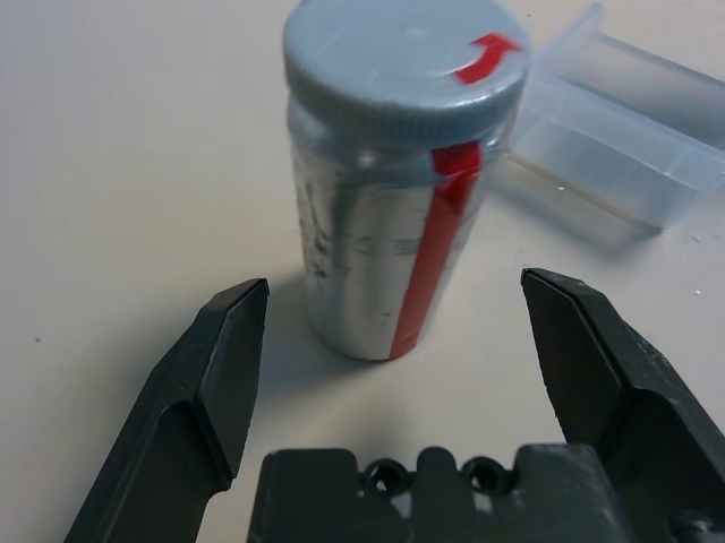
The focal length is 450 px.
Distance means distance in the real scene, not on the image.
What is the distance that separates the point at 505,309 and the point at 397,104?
130mm

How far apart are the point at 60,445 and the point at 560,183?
24.7cm

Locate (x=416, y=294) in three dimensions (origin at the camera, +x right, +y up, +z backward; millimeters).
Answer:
(16, -6, -139)

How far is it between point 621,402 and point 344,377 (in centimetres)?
10.7

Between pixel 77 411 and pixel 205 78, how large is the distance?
0.629 ft

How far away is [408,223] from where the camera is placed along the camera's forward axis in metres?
0.107

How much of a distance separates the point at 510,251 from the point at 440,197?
0.392 ft

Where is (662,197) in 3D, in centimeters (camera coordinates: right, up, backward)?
(15.7, 4.0, -23.5)

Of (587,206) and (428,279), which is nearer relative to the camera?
(428,279)

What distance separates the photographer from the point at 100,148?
0.725ft

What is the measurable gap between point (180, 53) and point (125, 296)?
16.8 cm

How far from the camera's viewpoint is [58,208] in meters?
0.200

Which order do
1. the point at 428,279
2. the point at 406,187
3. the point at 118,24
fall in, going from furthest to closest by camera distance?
the point at 118,24
the point at 428,279
the point at 406,187

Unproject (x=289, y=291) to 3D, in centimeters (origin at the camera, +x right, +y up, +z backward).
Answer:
(-3.1, -0.7, -18.8)

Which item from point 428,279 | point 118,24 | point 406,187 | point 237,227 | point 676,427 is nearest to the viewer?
point 676,427

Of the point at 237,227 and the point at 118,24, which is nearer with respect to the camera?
the point at 237,227

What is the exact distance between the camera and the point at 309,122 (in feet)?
0.305

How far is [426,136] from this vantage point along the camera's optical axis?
0.285 feet

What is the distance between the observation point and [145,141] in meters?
0.227

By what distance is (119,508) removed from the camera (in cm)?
6.2

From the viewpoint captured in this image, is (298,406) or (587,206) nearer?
(298,406)

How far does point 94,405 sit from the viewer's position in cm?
15.8

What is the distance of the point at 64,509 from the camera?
14.0 centimetres
